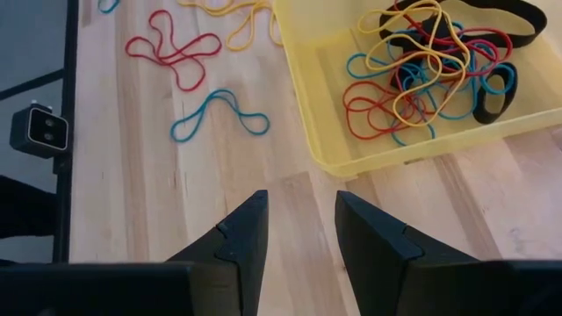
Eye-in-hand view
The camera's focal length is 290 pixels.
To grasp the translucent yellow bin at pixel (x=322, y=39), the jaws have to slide right.
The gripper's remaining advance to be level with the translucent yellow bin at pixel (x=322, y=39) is 10.0 inches.
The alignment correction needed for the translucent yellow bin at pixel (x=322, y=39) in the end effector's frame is 1.5 inches right and 2.6 inches up.
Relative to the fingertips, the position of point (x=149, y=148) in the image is higher.
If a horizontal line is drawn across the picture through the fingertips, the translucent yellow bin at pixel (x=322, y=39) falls above it.
